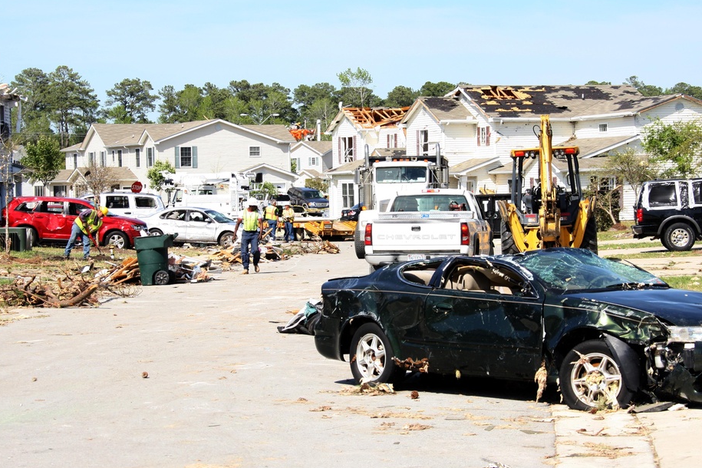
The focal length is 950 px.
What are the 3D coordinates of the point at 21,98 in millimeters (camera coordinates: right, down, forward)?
(-15618, -6425, 45195)

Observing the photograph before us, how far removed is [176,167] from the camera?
238 ft

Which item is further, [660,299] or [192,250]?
[192,250]

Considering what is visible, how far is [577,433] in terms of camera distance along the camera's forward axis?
25.8 ft

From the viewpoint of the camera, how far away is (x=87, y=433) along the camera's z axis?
838cm

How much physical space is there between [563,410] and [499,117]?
151 feet

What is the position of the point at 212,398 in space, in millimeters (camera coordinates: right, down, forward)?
(-1424, 1697, 9823)

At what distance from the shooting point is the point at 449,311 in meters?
9.65

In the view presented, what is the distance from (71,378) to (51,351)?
2271 millimetres

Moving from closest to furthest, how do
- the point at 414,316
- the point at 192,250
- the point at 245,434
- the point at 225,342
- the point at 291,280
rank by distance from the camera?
the point at 245,434 → the point at 414,316 → the point at 225,342 → the point at 291,280 → the point at 192,250

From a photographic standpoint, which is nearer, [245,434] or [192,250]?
[245,434]

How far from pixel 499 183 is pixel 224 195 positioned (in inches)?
678

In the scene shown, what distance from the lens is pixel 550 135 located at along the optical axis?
66.5 ft

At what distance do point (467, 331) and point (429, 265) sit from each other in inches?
50.3

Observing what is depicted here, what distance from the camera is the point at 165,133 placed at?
7286 cm

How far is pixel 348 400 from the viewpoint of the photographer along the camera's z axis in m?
9.68

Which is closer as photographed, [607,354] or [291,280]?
[607,354]

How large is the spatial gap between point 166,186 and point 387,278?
39.6 meters

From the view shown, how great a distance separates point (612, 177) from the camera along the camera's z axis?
4703 centimetres

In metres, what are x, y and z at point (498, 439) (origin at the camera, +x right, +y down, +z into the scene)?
(1.21, 1.69, 7.84)

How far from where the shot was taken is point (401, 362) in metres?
9.96

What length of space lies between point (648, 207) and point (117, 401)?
20148 millimetres

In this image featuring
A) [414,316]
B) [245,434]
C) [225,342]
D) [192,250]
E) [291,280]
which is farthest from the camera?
[192,250]
